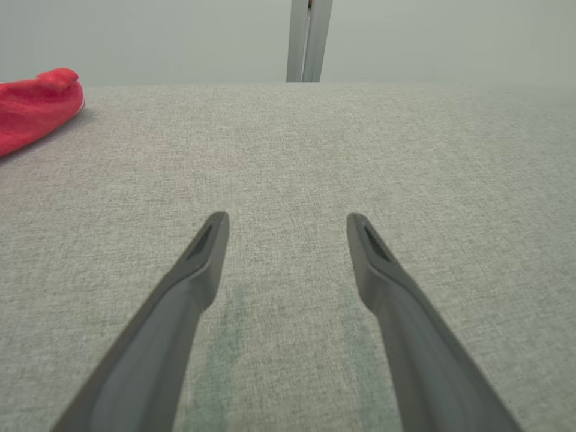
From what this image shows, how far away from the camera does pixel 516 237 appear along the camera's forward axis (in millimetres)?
167

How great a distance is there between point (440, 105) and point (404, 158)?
12.4 cm

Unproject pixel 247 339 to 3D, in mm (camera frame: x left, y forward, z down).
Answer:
(16, 117, 49)

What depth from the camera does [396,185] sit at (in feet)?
0.62

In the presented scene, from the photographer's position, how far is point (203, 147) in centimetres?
20.2

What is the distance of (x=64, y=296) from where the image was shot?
0.12 m

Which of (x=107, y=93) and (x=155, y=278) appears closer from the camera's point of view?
(x=155, y=278)

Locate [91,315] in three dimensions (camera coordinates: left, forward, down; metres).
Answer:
(0.081, 0.117, 0.041)

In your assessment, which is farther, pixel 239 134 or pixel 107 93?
pixel 107 93

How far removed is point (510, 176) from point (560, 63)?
2.648 ft

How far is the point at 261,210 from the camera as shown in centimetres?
16.4

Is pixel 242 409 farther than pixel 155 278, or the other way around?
pixel 155 278

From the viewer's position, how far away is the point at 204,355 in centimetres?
11.2

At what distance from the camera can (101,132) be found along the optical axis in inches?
8.16

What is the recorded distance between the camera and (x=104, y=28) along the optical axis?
47.5 centimetres

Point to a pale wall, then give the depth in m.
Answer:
(135, 36), 0.495 m

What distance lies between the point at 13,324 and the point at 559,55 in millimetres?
1063

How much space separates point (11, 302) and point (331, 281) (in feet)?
0.46
